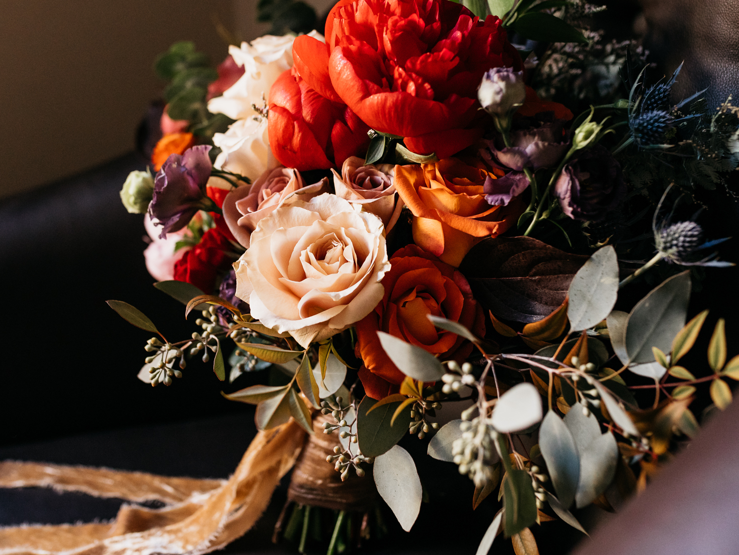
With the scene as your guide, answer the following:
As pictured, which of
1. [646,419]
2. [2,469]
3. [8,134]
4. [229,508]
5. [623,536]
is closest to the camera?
[623,536]

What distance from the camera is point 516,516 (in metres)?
0.35

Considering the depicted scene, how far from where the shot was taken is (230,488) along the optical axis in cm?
67

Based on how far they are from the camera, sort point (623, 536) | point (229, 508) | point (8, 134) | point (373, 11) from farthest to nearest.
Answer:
point (8, 134), point (229, 508), point (373, 11), point (623, 536)

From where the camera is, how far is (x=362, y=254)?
1.37ft

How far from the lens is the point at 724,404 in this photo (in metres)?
0.34

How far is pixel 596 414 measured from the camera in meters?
0.43

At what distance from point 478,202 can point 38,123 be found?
1116mm

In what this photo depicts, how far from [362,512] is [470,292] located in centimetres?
28

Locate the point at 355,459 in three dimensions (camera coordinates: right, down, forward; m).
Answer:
(-0.01, 0.11, 0.44)

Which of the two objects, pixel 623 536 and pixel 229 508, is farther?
pixel 229 508

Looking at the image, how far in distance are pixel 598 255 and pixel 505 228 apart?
0.21 ft

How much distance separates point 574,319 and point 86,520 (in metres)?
0.56

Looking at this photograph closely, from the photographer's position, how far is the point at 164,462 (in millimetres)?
794

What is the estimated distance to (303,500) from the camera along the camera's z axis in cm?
62

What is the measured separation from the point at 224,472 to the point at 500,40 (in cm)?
55

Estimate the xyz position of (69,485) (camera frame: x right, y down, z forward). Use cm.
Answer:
(-32, 22, 75)

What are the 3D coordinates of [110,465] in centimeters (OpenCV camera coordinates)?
(-29, 21, 79)

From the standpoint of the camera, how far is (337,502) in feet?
2.00

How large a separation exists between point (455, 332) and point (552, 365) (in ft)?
0.32

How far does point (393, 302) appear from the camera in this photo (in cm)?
43

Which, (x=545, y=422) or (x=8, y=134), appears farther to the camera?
(x=8, y=134)

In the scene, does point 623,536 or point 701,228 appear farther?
point 701,228
